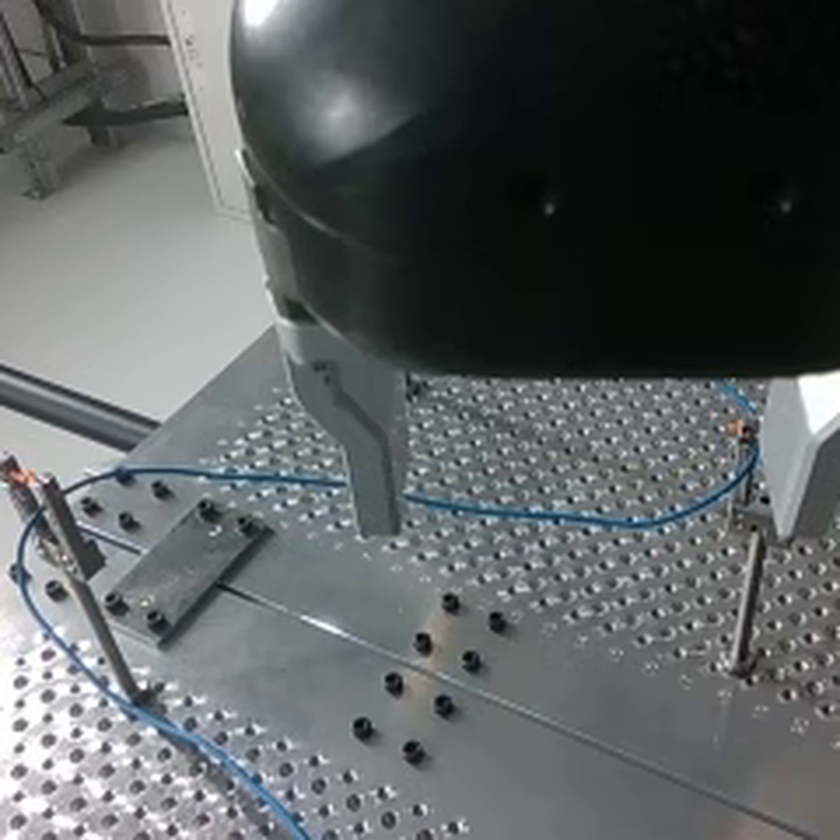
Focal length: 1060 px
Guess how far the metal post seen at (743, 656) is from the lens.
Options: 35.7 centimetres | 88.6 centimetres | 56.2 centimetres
56.2 centimetres
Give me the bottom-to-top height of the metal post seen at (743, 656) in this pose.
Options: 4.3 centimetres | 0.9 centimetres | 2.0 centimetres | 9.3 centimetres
9.3 centimetres
